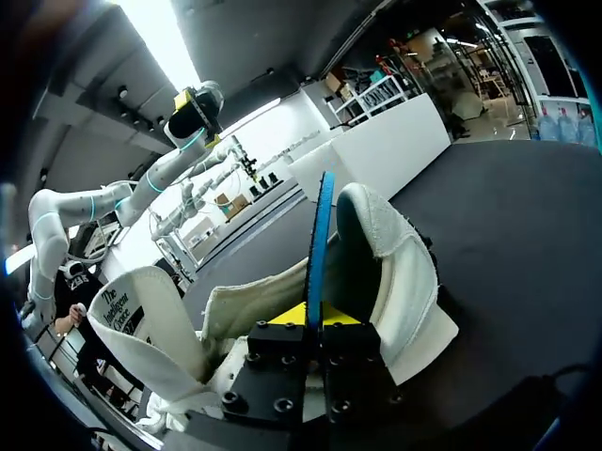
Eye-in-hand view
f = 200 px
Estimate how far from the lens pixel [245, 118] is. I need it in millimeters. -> 3863 mm
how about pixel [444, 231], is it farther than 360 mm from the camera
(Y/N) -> N
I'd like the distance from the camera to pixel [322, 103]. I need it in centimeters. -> 424.6 cm
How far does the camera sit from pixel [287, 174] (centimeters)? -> 392.9 cm
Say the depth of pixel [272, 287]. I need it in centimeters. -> 13.0 cm
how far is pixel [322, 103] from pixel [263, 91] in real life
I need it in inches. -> 58.9 in
